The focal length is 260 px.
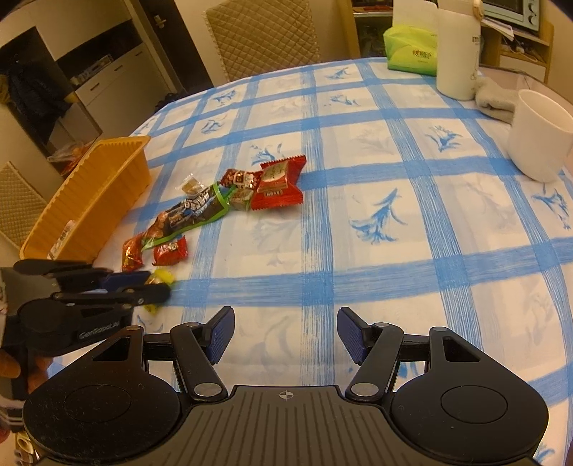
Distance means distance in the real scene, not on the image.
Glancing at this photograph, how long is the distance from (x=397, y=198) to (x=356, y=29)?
2.591ft

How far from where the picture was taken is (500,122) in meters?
0.25

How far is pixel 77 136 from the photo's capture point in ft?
5.36

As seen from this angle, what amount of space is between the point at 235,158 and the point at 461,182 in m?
0.27

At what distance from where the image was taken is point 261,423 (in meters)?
0.05

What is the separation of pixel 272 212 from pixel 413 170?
6.00 inches

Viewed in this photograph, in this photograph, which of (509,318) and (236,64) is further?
(236,64)

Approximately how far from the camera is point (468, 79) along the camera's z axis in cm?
26.6

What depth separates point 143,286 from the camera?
20.4cm

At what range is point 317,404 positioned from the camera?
5.2 cm

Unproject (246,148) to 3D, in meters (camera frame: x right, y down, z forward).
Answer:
(-0.053, -0.132, 0.335)

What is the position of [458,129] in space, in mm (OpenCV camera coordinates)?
(220, -151, 264)

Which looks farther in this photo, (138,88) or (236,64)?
(138,88)

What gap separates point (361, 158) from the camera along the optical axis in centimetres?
27.2

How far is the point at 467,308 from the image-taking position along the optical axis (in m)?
0.16

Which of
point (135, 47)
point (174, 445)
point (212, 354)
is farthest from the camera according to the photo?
point (135, 47)

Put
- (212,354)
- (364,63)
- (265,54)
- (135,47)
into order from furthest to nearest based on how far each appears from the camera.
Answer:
(135,47) → (265,54) → (364,63) → (212,354)

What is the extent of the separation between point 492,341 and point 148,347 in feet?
0.69

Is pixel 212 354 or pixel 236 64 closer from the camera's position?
pixel 212 354

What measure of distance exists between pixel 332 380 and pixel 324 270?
0.285ft

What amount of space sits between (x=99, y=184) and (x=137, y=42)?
287.1cm

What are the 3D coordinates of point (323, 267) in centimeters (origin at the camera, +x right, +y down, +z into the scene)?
(3.0, 1.6, 21.5)

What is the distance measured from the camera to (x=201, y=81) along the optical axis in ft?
8.55
